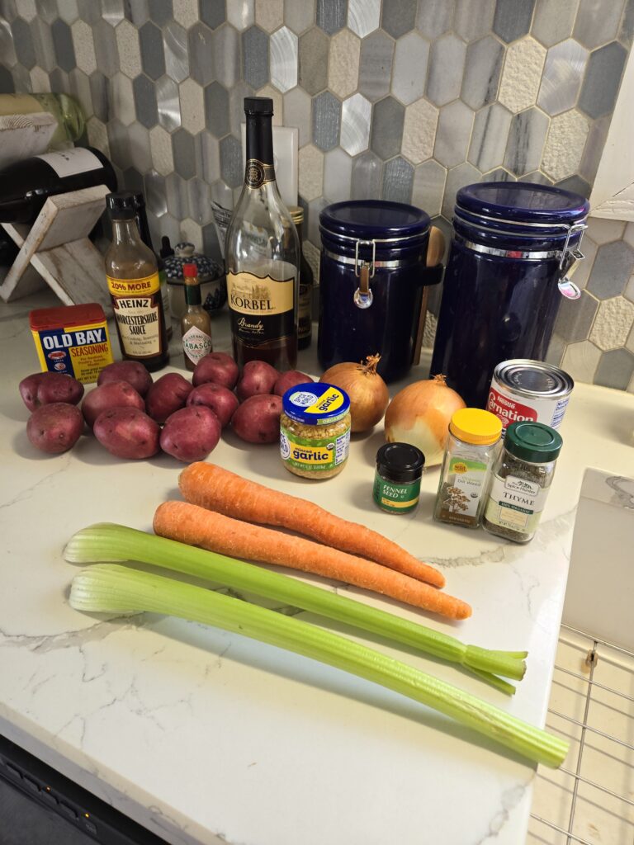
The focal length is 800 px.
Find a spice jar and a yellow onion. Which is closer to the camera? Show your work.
Spice jar: at (522, 481), depth ≈ 60.8 cm
Yellow onion: at (423, 417), depth ≈ 69.9 cm
Compare the depths: 60.8 < 69.9
Answer: spice jar
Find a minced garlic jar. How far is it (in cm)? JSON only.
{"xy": [314, 430], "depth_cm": 67.2}
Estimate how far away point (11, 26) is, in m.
0.98
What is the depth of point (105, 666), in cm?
54.8
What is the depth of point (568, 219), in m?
0.67
